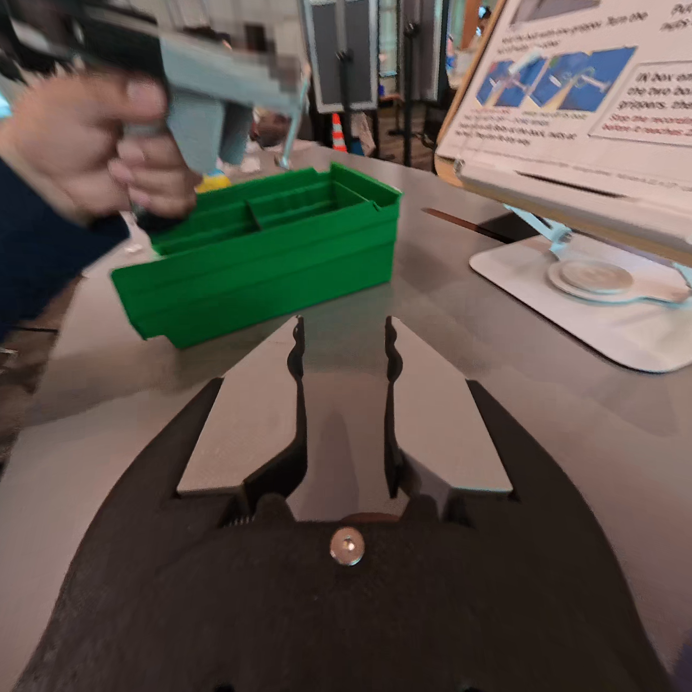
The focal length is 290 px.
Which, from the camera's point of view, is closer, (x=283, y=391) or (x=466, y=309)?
(x=283, y=391)

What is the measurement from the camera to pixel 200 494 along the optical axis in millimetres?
62

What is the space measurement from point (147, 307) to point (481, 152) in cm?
34.1

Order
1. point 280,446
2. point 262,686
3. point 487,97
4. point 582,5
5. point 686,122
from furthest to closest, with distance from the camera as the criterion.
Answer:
point 487,97 > point 582,5 > point 686,122 > point 280,446 > point 262,686

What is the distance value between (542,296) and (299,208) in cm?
35.7

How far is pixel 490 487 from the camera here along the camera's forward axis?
0.06m

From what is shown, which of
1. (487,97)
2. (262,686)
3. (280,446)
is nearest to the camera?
(262,686)

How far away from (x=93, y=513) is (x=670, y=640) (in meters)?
0.32

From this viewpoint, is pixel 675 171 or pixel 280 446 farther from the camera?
pixel 675 171

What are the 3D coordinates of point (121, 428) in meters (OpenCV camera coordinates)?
(-0.192, 0.071, 0.249)

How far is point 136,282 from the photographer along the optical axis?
252mm

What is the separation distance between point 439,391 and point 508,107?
0.30m

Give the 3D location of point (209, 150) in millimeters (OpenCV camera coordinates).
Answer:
(-80, -115, 171)

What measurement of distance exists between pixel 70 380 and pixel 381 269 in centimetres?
35.7

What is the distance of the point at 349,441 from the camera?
21.5cm

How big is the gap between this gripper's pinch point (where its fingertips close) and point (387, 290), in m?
0.21

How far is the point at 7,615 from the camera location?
16.2cm

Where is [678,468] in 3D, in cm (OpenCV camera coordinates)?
(20.2, 7.4, 17.6)

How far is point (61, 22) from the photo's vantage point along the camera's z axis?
12.9 centimetres

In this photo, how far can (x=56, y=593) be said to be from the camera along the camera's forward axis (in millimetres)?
167

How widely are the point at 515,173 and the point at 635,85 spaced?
0.241 feet

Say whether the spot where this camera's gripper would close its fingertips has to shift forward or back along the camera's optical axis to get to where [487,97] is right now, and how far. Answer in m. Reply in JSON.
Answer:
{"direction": "forward", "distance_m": 0.118}

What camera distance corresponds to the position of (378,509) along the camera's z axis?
18.0cm

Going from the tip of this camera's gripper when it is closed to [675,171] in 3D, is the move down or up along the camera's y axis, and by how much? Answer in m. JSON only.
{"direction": "up", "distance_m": 0.084}

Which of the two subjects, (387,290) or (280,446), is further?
(387,290)

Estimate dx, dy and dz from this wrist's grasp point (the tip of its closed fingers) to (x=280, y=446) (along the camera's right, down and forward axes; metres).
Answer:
(-0.016, 0.039, -0.082)

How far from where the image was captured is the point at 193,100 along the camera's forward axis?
15.5 cm
